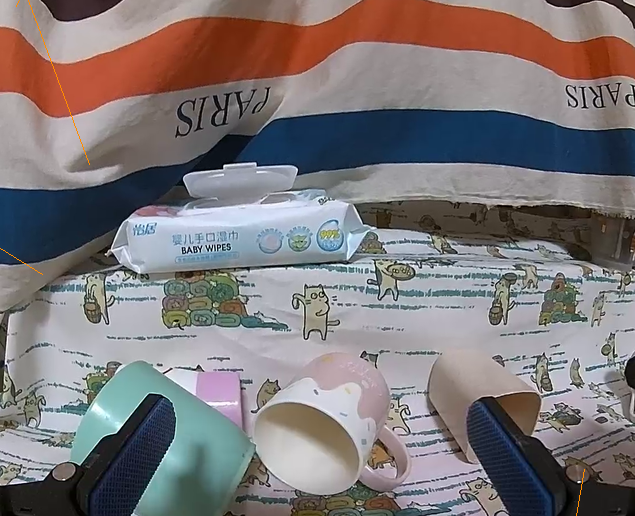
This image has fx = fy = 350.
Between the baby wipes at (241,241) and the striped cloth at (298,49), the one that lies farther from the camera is the striped cloth.
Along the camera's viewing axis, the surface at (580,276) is 349 millimeters out.
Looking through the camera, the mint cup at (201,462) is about 148 millimeters away.
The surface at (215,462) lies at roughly 152 millimeters from the camera.
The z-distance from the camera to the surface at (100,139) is 225 millimeters.
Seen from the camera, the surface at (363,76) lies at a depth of 328 millimeters.
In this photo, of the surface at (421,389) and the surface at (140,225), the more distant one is the surface at (421,389).
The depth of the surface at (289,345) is 305 millimeters.
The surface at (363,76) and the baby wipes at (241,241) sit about 215 millimeters from each other.
